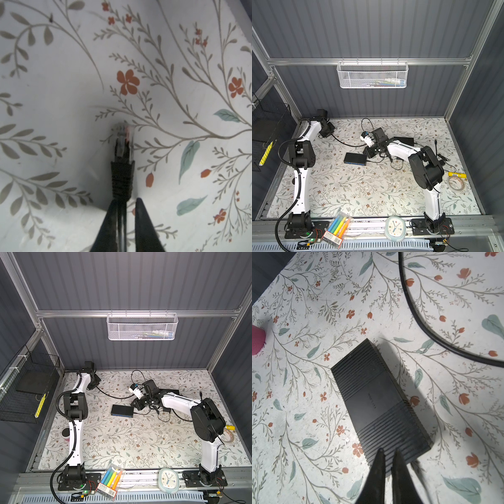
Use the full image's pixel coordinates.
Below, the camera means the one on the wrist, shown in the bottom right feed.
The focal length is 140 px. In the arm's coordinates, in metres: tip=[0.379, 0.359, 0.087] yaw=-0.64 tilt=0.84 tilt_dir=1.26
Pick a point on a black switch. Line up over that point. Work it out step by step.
Black switch: pixel (380, 396)
Where the gripper would land: (404, 445)
Offset right in the image ≈ -0.026 m
Offset up in the image ≈ 0.047 m
Image right, in the arm's axes = (cos(yaw), sin(yaw)) = (cos(-0.64), sin(-0.64)) = (0.802, -0.597)
Image up, in the arm's axes = (-sin(yaw), cos(yaw)) = (0.597, 0.802)
Move = offset right × image right + offset up × image up = -0.026 × (0.802, -0.597) + 0.047 × (0.597, 0.802) = (0.007, 0.053) m
Target = tip + move = (0.379, 0.359) + (0.007, 0.053) = (0.386, 0.412) m
Distance to move = √(0.007² + 0.053²) = 0.053 m
Already lined up (within 0.02 m)? 0.053 ≥ 0.02, so no
